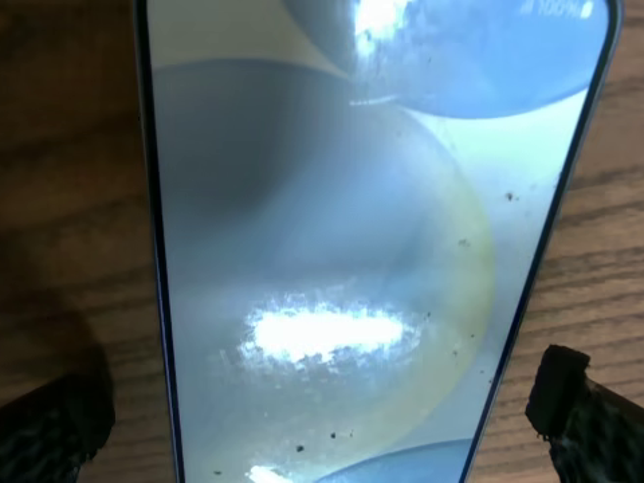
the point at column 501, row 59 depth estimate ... 3.1 inches
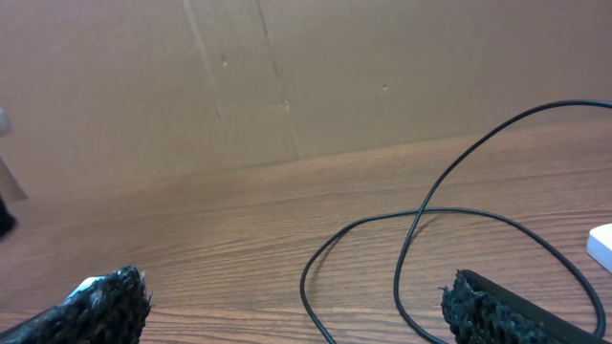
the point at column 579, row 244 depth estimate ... 11.9 inches
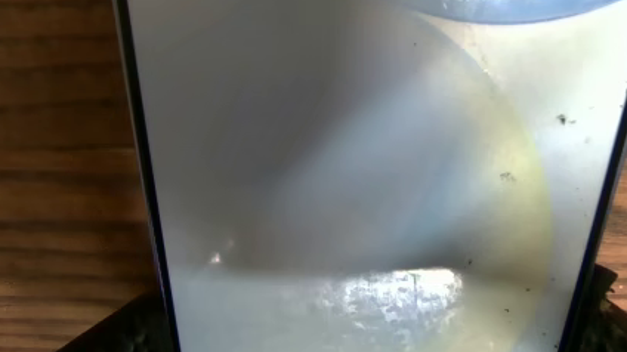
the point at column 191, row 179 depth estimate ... 3.1 inches
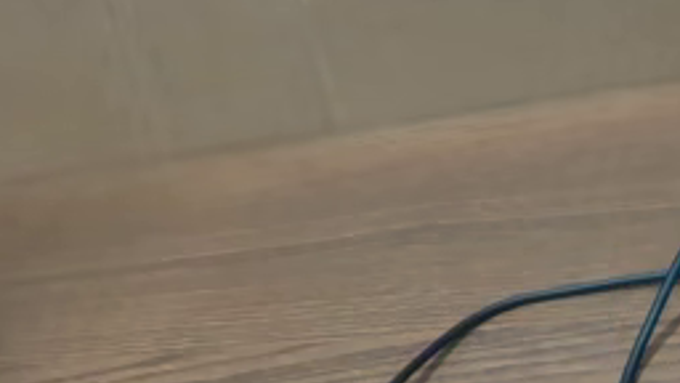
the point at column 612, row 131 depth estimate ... 21.6 inches
